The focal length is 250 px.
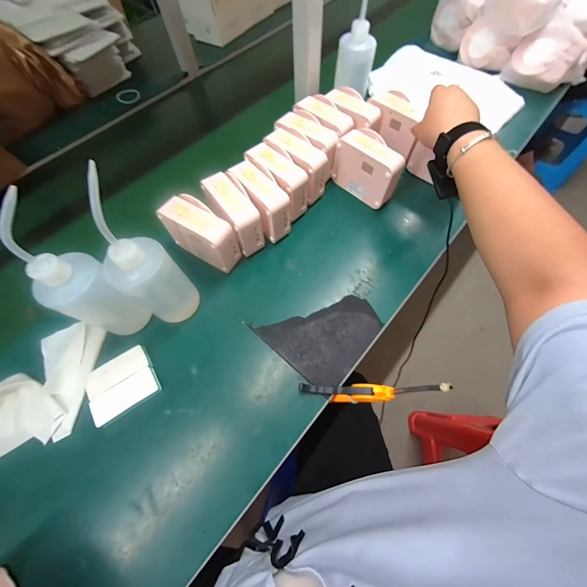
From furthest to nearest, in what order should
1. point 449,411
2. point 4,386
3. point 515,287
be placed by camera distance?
point 449,411
point 4,386
point 515,287

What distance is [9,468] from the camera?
13.87 inches

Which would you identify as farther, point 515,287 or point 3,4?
point 3,4

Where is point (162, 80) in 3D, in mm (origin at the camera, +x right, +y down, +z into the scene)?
(-377, -610, 729)

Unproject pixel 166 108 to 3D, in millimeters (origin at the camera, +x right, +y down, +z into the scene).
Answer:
(-374, -543, 745)

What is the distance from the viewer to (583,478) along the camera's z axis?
166mm

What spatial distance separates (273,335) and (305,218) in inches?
9.76

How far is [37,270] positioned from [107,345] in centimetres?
17.8

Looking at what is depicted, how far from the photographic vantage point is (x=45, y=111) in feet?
2.203

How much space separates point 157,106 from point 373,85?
598mm

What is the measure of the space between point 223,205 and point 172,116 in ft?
1.965

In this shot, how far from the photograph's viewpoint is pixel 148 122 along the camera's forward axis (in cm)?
72.3

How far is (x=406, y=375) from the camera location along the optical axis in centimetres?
98.9

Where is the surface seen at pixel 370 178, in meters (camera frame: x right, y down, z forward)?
(0.144, -0.215, 0.475)

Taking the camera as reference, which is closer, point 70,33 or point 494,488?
point 494,488

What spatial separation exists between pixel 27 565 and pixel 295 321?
45.5cm

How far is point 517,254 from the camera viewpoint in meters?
0.282

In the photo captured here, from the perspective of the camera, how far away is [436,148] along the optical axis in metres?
0.363

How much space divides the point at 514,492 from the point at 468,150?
36.4 centimetres

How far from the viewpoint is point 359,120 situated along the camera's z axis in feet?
1.629

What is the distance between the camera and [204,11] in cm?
73.5

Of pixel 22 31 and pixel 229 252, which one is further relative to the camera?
pixel 22 31

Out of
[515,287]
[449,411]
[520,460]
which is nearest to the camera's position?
[520,460]
